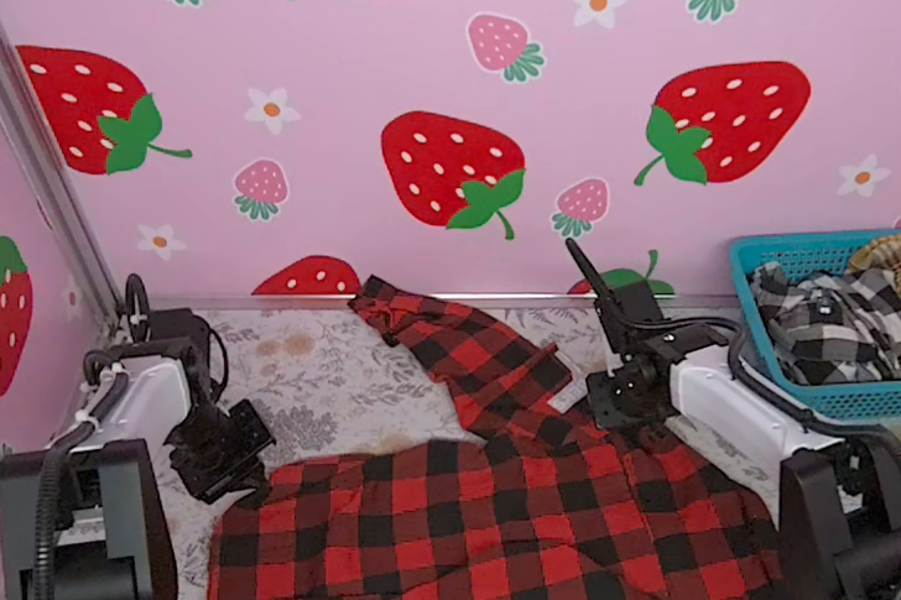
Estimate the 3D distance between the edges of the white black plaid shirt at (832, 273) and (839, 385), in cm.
17.4
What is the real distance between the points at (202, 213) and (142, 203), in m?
0.07
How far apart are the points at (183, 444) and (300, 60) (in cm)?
44.8
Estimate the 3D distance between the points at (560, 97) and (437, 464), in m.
0.45
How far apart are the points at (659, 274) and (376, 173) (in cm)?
40.5
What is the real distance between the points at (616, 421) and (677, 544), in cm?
15.1
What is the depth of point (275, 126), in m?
1.07
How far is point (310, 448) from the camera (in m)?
1.09
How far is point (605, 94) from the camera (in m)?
1.04
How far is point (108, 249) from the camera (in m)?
1.20
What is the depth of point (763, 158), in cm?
110.4
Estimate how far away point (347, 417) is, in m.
1.11
